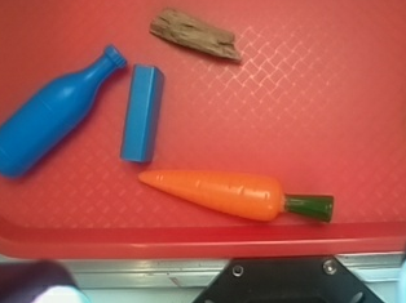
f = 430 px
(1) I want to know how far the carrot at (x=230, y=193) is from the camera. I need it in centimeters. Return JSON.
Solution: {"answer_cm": 27.6}
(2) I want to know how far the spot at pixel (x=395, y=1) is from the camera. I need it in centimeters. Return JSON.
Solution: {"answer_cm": 29.6}
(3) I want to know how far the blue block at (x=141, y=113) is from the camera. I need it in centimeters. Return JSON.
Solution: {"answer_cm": 27.9}
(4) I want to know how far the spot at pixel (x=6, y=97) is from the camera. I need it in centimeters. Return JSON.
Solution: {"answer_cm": 32.0}
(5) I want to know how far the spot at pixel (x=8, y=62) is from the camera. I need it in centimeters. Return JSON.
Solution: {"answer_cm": 32.2}
